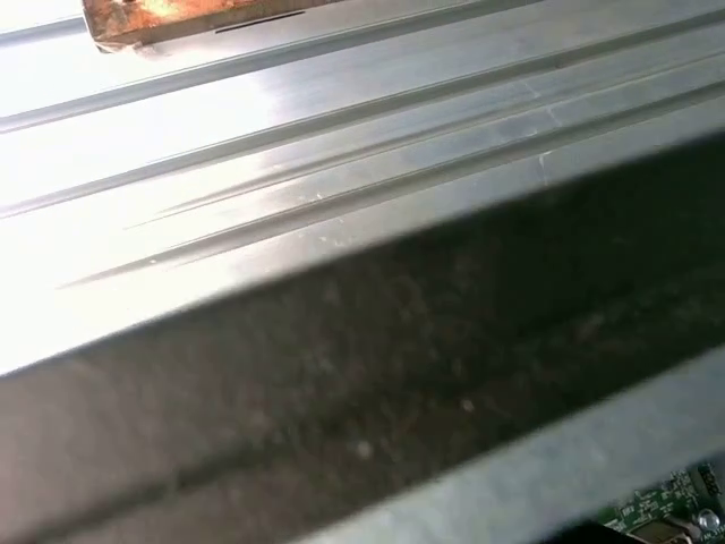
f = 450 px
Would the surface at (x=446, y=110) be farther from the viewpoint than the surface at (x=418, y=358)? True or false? True
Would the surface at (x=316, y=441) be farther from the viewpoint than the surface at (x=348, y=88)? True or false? False
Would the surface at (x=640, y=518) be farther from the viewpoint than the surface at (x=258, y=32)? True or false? False
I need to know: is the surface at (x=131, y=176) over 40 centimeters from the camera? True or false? False
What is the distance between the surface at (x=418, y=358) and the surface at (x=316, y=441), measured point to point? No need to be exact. 5 centimeters
